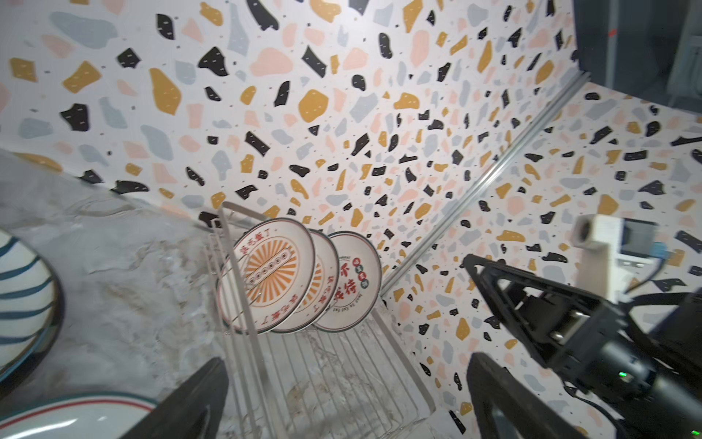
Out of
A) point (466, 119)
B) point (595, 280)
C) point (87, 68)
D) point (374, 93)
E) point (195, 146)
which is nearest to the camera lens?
point (595, 280)

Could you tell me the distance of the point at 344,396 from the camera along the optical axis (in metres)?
0.448

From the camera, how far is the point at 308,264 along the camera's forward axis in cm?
36.7

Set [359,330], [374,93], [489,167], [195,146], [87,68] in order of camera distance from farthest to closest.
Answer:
[489,167] → [359,330] → [374,93] → [195,146] → [87,68]

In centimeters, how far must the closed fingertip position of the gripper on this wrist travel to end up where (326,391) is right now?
39.9

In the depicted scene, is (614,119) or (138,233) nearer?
(138,233)

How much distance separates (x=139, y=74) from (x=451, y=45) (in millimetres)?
615

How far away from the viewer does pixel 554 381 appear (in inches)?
24.90

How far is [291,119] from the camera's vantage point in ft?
1.679

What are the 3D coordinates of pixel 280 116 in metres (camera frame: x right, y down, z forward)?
(-0.136, -0.217, 0.498)

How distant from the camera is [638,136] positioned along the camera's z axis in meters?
0.679

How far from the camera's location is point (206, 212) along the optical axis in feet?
1.790

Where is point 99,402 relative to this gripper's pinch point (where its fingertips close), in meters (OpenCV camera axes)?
(-0.211, 0.086, 0.116)

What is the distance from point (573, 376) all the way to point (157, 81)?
625 mm

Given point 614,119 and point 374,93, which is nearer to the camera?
point 374,93

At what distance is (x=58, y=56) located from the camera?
0.337 meters

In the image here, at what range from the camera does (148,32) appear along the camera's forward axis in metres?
0.360

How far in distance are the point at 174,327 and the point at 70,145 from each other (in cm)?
33.1

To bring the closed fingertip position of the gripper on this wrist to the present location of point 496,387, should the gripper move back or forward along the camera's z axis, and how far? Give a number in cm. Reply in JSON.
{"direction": "back", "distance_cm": 1.8}

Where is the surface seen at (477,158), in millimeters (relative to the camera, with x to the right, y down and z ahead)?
(434, -227, 815)

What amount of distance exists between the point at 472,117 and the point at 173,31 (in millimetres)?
713

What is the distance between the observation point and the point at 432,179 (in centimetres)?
78.4

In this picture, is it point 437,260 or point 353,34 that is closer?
point 353,34

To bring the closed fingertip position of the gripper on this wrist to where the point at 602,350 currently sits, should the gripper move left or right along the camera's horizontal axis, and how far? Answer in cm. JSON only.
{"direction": "right", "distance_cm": 22.2}

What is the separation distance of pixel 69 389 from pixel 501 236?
0.973 metres

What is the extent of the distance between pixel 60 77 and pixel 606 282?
0.693m

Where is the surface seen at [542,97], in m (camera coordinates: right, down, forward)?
(0.620, -0.398, 0.779)
